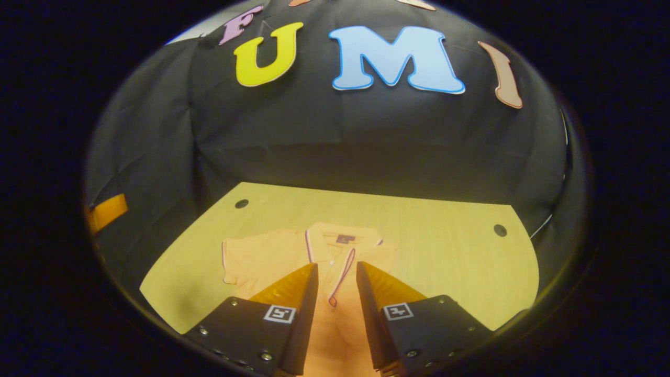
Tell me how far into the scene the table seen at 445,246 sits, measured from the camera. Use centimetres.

31.4

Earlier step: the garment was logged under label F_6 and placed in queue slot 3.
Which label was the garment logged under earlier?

Label F_6

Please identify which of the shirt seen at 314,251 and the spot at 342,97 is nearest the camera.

shirt seen at 314,251

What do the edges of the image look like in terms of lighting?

The edges are black, with the scene visible only inside a rounded fisheye view.

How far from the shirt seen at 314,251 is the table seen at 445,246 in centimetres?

30.2

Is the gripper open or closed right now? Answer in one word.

Open

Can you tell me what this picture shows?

A two-fingered gripper is held over an orange polo shirt lying on a light wooden table, with a dark cloth and colourful letters behind it.

